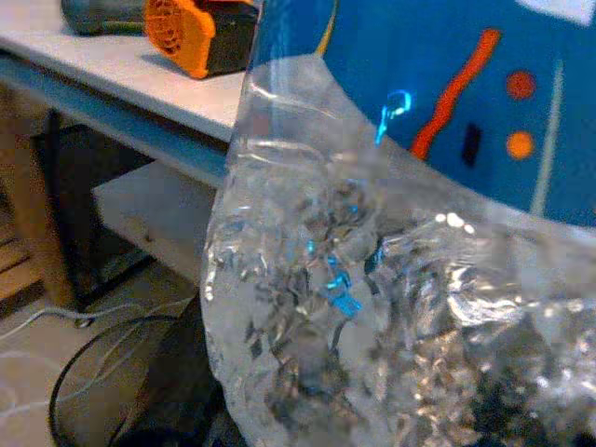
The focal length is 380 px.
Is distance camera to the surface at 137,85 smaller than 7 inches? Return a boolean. False
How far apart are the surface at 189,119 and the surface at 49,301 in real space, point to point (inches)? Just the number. 32.6
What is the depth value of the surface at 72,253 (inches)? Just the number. 32.5
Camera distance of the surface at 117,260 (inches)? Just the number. 36.6
